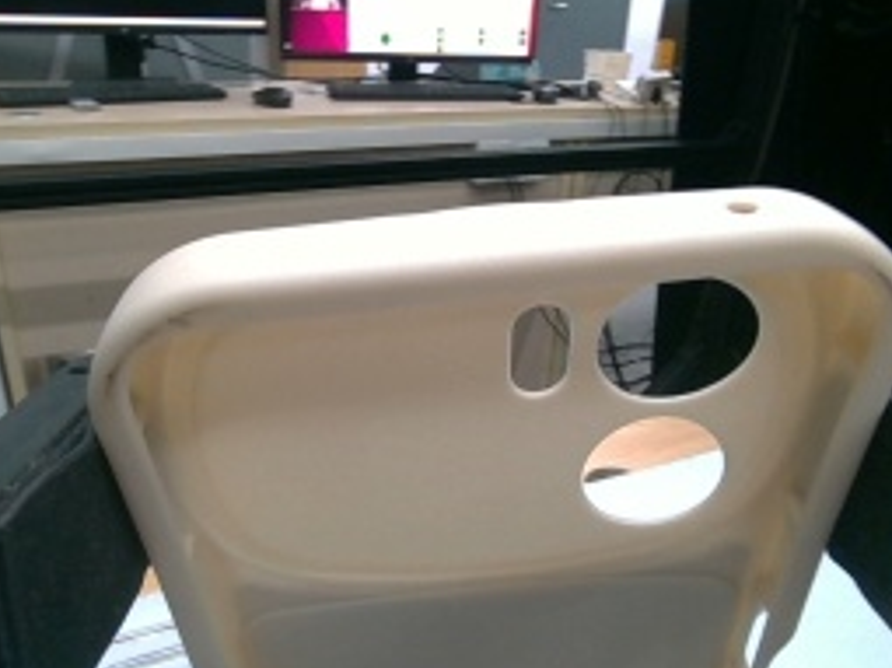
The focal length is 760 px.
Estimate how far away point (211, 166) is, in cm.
111.2
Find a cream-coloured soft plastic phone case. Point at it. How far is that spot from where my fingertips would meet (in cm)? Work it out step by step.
Where the fingertips would meet: at (472, 384), depth ≈ 11.4 cm
Cream-coloured soft plastic phone case: at (425, 610), depth ≈ 9.3 cm
Forward = object depth - fingertip depth = 9.3 - 11.4 = -2.1 cm
Right of the fingertips ≈ -0.7 cm
Down from the fingertips ≈ 2.6 cm
Total distance = √(forward² + right² + down²) = √((-2.1)² + (-0.7)² + 2.6²) = 3.4 cm
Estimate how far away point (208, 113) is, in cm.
141.0
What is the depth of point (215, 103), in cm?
152.3
